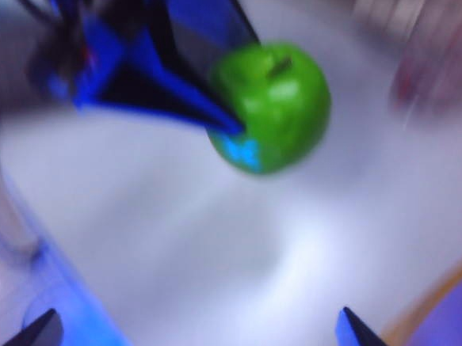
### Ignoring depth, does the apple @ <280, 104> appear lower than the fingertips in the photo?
no

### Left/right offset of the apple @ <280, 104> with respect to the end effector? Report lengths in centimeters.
right 3.3

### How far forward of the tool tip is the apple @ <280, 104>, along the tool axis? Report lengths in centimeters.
13.0

